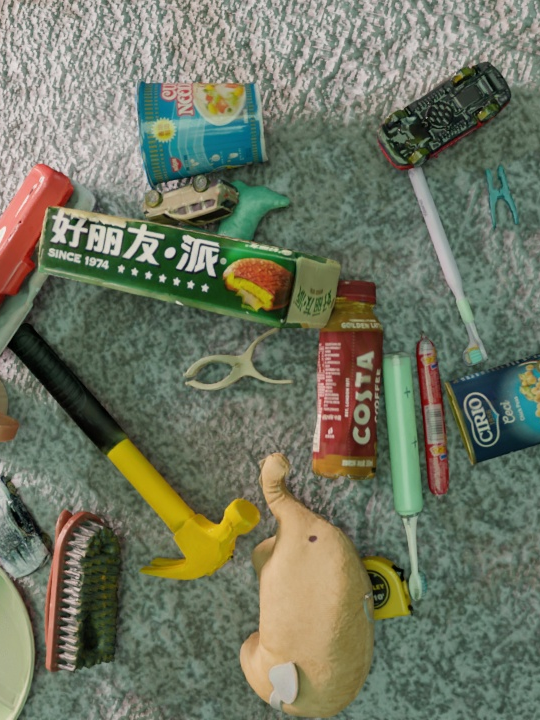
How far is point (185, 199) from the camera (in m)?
0.82
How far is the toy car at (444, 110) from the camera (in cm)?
81.4
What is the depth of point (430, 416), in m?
0.81
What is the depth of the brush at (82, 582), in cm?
86.2
